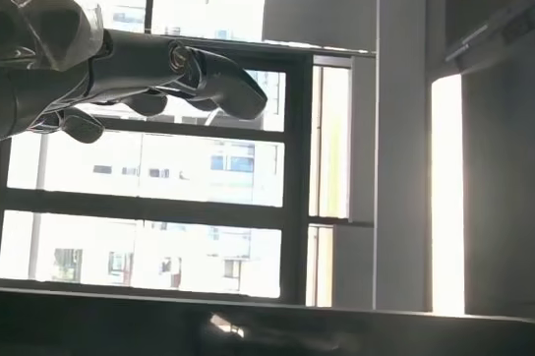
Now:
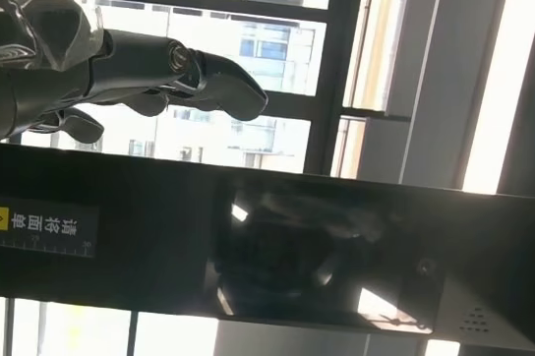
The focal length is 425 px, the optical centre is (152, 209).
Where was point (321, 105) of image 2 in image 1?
[289, 215]
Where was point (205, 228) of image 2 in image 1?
out of view
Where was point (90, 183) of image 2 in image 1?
[62, 323]
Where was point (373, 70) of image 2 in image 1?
[332, 181]
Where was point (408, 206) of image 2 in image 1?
[367, 330]
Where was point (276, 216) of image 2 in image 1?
[247, 344]
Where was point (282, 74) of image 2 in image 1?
[252, 184]
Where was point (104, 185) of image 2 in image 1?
[75, 325]
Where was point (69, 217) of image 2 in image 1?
out of view
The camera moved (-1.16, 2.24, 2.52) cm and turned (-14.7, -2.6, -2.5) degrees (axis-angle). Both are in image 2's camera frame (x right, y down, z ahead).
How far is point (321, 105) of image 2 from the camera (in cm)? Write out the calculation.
Same point in image 1: (289, 215)
Lens distortion: small
With the camera's turn undone = (289, 215) rotated by (14.7, 2.6, 2.5) degrees = (317, 110)
Disparity in y = 110 - 105 = 5 px, too small to triangulate
Depth ≈ 212.2 cm
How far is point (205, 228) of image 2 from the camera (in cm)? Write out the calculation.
Same point in image 1: out of view, so can't triangulate
Depth ≈ 37.7 cm
